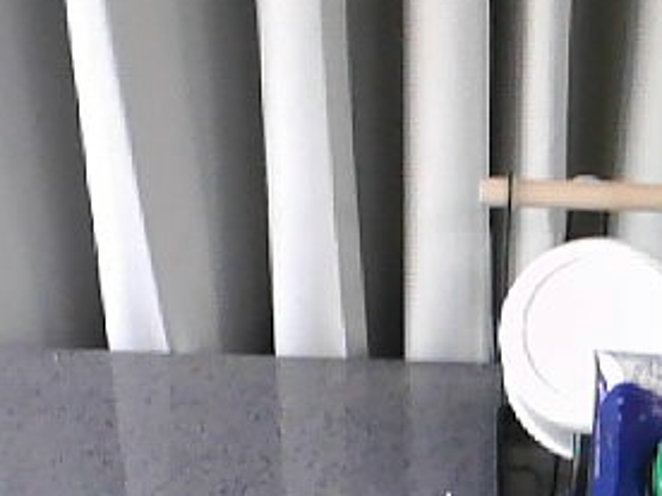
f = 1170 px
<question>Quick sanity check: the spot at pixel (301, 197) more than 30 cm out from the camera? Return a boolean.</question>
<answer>True</answer>
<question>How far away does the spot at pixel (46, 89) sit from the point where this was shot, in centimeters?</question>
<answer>Maybe 74.5 cm.</answer>
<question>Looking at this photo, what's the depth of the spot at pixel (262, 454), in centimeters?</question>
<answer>Its depth is about 65.5 cm.</answer>
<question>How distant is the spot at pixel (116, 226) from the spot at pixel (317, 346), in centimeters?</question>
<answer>About 14.1 cm, straight-line.</answer>
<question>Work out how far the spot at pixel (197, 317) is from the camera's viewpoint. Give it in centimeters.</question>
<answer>Roughly 76.1 cm from the viewpoint.</answer>
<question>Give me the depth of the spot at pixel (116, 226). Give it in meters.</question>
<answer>I'd estimate 0.733 m.</answer>
